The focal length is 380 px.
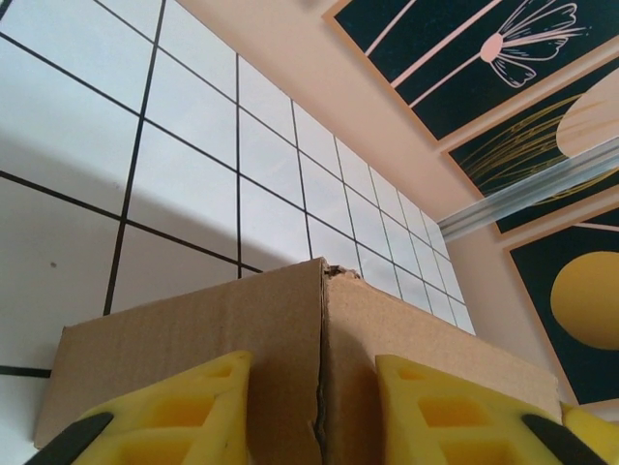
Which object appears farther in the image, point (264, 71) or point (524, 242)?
point (524, 242)

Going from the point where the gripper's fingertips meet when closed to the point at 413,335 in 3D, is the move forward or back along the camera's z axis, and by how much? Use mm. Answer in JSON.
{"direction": "forward", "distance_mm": 22}

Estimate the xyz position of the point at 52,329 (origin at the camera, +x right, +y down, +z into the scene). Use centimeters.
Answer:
(-13.0, 4.8, 19.2)

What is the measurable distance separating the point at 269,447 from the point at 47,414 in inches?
5.52

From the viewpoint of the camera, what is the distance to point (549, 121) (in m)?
0.669

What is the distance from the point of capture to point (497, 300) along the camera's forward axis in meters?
0.794

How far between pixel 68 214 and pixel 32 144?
4.7cm

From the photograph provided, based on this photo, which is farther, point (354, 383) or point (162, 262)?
point (162, 262)

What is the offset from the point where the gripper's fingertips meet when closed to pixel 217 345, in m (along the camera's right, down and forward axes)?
(-0.027, -0.003, 0.013)

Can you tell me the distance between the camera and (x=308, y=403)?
0.080 metres

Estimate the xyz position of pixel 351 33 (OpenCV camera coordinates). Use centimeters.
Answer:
(5.6, -25.8, 48.8)

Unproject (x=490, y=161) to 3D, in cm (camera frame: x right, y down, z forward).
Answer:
(35.8, -14.3, 74.3)

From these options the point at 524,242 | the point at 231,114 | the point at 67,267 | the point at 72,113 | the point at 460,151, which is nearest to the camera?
the point at 67,267

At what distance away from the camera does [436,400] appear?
71 millimetres

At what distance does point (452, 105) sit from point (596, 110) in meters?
0.275

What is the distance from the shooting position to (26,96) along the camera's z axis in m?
0.235

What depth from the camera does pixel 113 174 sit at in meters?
0.261

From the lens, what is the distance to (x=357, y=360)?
0.089 meters

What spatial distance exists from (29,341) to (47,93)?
16.2 centimetres

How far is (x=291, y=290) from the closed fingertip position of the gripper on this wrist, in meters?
0.021

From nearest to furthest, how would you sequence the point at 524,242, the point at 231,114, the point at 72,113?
the point at 72,113 → the point at 231,114 → the point at 524,242

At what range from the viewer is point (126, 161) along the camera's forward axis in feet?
0.897

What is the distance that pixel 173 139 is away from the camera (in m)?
0.322

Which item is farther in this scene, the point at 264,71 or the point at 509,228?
the point at 509,228

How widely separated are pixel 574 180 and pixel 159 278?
0.839 meters

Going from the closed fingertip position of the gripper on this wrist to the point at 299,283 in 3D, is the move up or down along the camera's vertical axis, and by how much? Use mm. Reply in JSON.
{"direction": "up", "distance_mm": 22}

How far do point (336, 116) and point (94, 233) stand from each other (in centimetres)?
44.5
